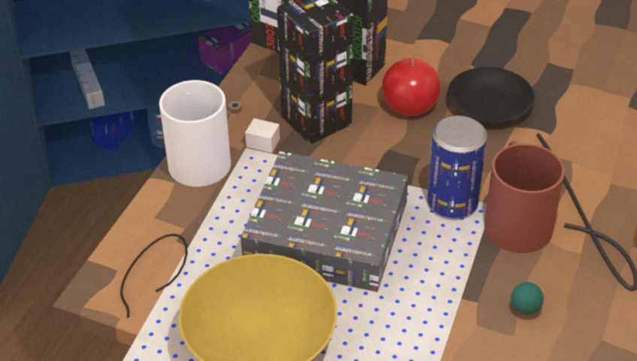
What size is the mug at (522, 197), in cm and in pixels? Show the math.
Physical size: about 13.3 cm
Edge pixels: (512, 251), (532, 145)
Size in the image = sqrt((532 - 512)^2 + (251 - 145)^2) = 108 px
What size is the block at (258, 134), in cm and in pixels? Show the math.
Physical size: about 4.6 cm
Edge pixels: (246, 131), (278, 139)
Size in the image = sqrt((278 - 246)^2 + (139 - 131)^2) = 33 px
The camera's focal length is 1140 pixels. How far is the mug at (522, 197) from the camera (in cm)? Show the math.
Distance = focal length * physical size / size in the image = 1140 * 13.3 / 108 = 140.4 cm
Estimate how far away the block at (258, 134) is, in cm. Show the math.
Distance = focal length * physical size / size in the image = 1140 * 4.6 / 33 = 158.9 cm
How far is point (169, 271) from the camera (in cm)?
138.6
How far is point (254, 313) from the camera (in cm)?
133.1
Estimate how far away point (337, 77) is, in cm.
149.9
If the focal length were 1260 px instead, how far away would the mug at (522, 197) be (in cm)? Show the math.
Distance = focal length * physical size / size in the image = 1260 * 13.3 / 108 = 155.2 cm
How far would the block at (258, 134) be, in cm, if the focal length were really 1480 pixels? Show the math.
Distance = focal length * physical size / size in the image = 1480 * 4.6 / 33 = 206.3 cm
